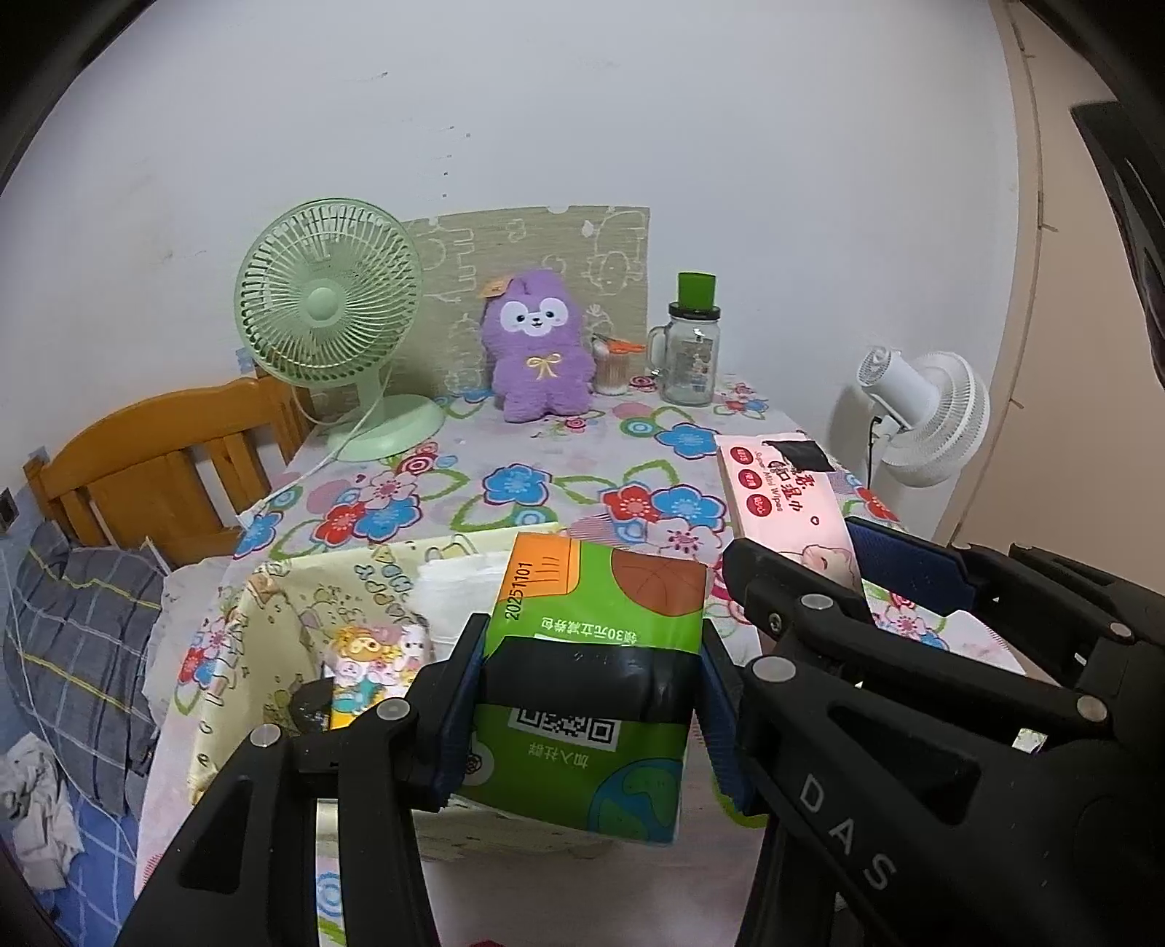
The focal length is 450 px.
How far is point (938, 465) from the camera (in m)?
0.622
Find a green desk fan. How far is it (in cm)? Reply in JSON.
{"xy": [329, 284], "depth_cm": 35.4}
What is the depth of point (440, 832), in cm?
13.2
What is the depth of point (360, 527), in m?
0.411
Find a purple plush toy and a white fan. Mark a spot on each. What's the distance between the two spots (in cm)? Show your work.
Purple plush toy: at (531, 327), depth ≈ 55.4 cm
White fan: at (936, 395), depth ≈ 63.5 cm
Offset across the image ≈ 73.2 cm
Depth offset = 63.5 − 55.4 = 8.1 cm
Straight-line distance = √(offset across the image² + depth offset²) = √(73.2² + 8.1²) = 73.6 cm
